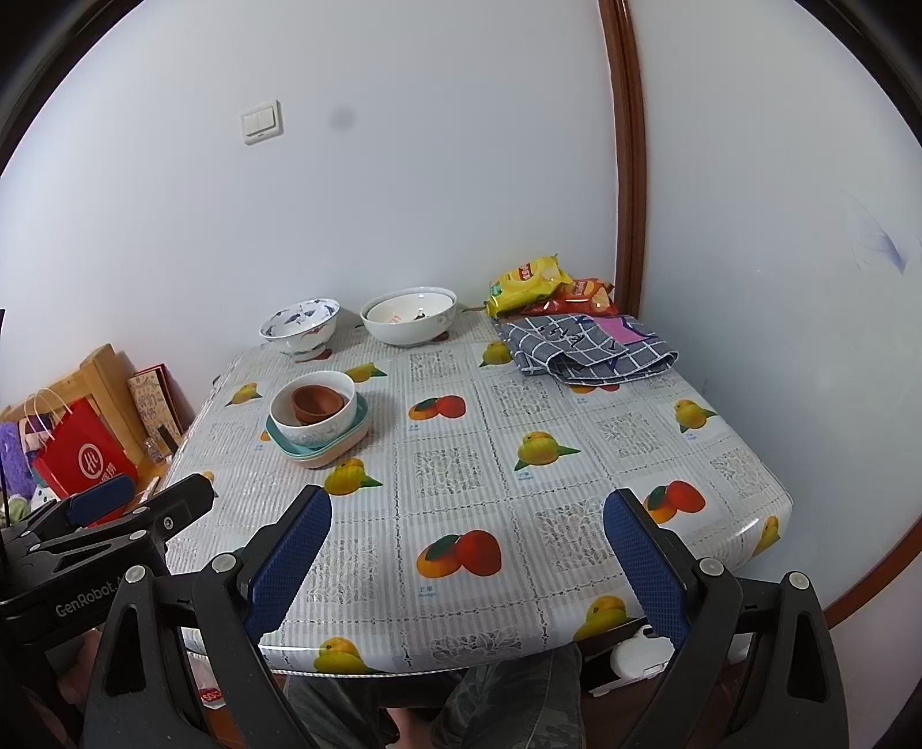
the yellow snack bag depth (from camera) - 67.8cm
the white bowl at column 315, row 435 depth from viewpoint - 40.1cm
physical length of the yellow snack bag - 16.4cm
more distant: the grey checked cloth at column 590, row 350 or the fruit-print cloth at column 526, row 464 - the grey checked cloth
